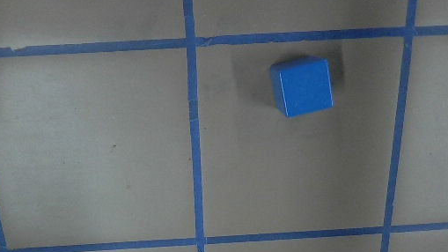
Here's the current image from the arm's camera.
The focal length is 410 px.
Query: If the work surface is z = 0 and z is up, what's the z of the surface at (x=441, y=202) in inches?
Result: 0.0 inches
